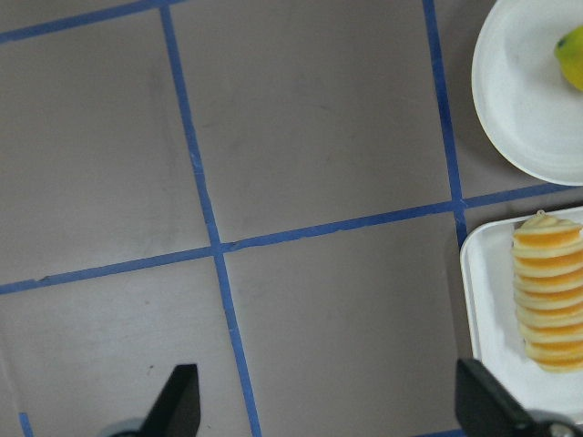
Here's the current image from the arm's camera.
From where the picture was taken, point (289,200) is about 411 mm away.
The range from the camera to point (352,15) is 385 mm.
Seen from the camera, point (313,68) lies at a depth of 392 mm.
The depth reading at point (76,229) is 422 mm.
